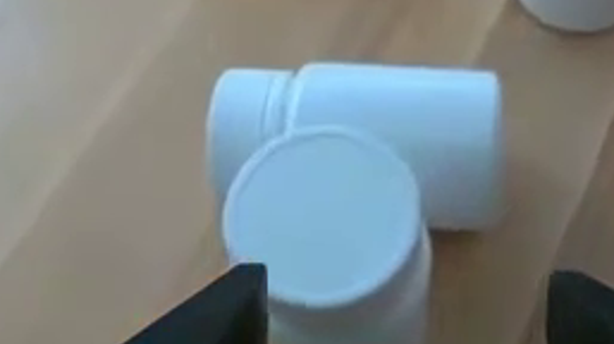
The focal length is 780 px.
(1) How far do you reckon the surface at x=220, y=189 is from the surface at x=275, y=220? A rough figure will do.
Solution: 0.06 m
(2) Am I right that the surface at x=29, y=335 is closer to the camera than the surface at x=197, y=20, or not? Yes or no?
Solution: yes
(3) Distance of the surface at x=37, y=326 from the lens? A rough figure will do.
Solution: 0.21 m
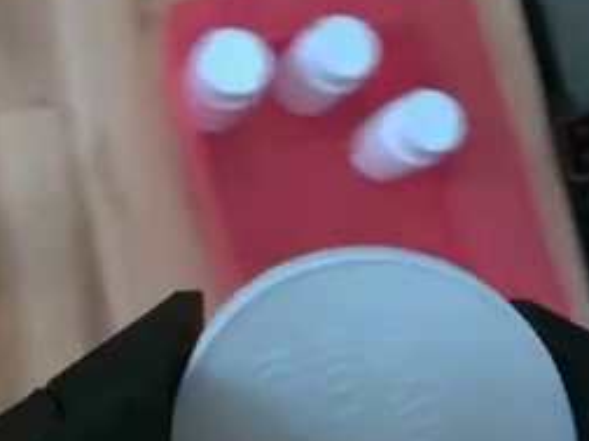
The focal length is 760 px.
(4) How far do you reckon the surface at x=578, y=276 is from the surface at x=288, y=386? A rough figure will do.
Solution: 0.48 m
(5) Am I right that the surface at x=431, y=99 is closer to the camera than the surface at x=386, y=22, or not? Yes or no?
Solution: yes
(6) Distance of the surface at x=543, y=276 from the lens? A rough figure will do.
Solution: 0.45 m
